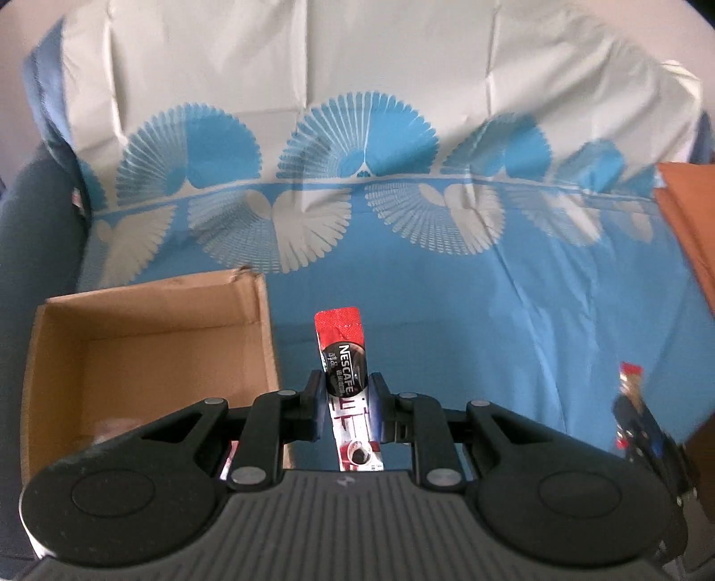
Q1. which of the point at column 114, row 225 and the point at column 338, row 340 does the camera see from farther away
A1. point at column 114, row 225

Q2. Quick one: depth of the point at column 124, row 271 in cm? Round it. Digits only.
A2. 44

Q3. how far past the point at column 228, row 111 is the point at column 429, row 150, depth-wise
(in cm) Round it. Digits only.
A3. 9

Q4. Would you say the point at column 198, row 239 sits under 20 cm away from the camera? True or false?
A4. False

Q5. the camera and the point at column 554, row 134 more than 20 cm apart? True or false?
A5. True

